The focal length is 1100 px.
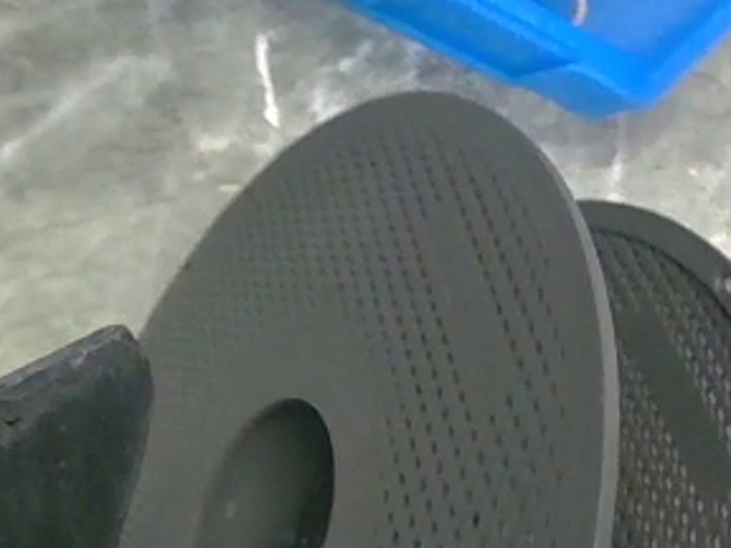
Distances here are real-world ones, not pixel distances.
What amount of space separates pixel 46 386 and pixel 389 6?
0.25 metres

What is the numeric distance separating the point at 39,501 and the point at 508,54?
28.0 centimetres

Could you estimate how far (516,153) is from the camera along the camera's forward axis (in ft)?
0.63

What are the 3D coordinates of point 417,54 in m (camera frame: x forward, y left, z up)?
(0.399, -0.020, 0.080)

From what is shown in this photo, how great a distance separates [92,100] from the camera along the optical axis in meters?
0.33

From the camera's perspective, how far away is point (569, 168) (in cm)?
44.0

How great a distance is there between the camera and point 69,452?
0.419 feet

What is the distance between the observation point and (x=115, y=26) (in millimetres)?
335

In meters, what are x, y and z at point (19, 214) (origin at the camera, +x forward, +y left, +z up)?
(0.316, 0.094, 0.017)

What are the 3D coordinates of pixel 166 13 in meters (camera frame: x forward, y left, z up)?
(0.345, 0.060, 0.081)

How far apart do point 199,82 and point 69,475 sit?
0.778ft

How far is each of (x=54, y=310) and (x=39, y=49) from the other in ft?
0.24

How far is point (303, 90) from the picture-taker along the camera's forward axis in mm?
370

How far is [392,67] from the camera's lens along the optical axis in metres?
0.39

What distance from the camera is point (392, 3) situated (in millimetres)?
349

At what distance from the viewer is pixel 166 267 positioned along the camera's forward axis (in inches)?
13.31
